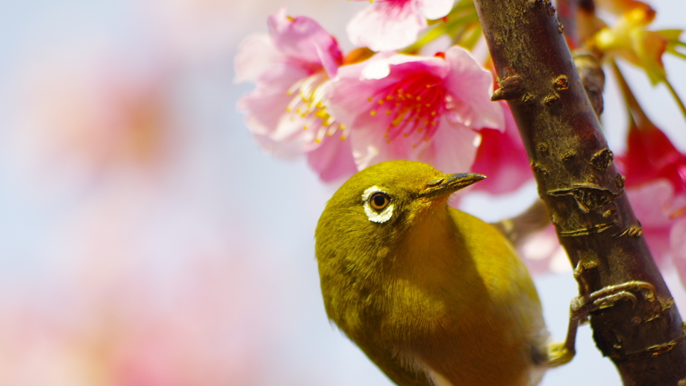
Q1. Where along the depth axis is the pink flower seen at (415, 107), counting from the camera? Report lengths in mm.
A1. ~207 mm

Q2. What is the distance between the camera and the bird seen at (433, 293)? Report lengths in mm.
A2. ~202 mm

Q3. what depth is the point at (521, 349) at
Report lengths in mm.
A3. ~214 mm

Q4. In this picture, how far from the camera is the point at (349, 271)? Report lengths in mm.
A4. ~208 mm

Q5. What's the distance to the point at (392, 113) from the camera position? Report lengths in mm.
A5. ~207 mm

